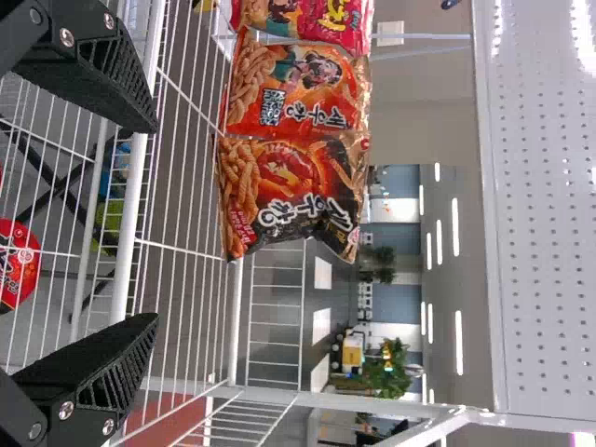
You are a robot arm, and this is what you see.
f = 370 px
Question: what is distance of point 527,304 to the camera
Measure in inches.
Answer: Around 18.0 inches.

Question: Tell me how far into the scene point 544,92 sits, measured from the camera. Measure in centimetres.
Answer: Around 50.2 centimetres.

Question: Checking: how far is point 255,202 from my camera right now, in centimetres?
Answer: Around 44.6 centimetres.

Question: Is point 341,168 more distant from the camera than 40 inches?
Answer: No.

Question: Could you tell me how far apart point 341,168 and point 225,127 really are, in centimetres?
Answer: Around 17.9 centimetres.

